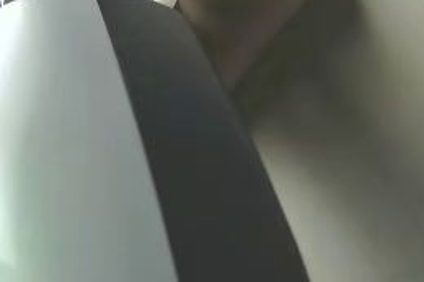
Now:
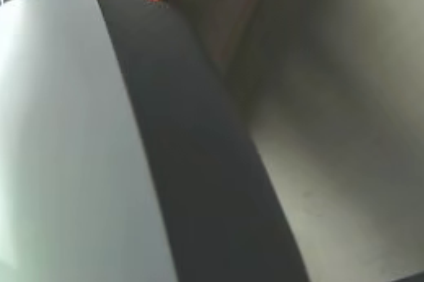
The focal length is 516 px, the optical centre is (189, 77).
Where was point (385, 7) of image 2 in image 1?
out of view
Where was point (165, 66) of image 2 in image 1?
on the gripper
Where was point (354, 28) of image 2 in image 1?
out of view
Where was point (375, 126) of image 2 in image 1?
out of view
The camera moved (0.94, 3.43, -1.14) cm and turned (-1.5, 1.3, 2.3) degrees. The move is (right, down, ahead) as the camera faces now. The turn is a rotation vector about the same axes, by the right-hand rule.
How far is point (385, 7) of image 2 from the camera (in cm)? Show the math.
Same point in image 1: out of view, so can't triangulate
Estimated depth ~ 11.2 cm
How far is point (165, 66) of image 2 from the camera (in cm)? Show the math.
Same point in image 1: it moves with the camera, so can't triangulate
Estimated depth ~ 7.1 cm
